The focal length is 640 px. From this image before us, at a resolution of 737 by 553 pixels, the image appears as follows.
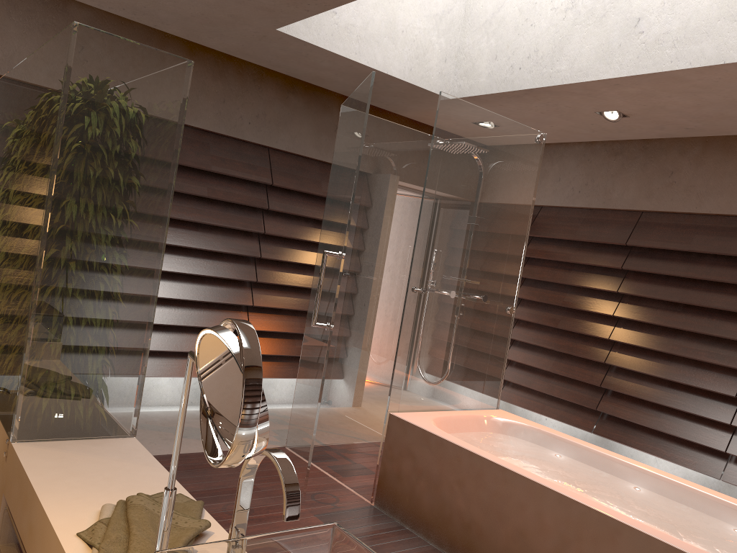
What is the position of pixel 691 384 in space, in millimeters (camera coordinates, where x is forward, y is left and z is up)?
(4508, -2280, -765)

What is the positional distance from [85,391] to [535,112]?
3.68 meters

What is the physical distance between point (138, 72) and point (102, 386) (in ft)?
3.12

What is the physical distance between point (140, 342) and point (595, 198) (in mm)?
4344

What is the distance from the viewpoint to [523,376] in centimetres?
568

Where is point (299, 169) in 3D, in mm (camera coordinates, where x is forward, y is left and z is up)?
(5137, 559, 860)

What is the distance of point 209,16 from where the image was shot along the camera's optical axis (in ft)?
12.0

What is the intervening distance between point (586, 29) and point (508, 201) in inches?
43.5

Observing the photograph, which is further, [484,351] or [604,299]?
[604,299]

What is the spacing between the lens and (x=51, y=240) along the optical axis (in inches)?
71.2

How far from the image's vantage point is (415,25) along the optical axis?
14.2ft

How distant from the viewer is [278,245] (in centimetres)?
508

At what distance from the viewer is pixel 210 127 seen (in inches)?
182

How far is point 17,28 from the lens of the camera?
3827 millimetres

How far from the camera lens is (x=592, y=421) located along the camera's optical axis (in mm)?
5117

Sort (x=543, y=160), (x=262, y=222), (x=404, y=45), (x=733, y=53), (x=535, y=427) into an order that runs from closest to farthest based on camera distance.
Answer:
(x=733, y=53) < (x=535, y=427) < (x=404, y=45) < (x=262, y=222) < (x=543, y=160)

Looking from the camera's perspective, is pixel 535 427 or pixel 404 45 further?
pixel 404 45

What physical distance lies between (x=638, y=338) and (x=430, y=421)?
2.36 meters

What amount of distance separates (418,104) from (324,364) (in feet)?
8.27

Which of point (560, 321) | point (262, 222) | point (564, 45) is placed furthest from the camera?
point (560, 321)

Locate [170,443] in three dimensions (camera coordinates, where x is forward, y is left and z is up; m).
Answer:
(3.80, 1.18, -1.00)

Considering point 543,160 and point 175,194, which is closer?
point 175,194

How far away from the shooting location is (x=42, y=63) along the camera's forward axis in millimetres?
2074
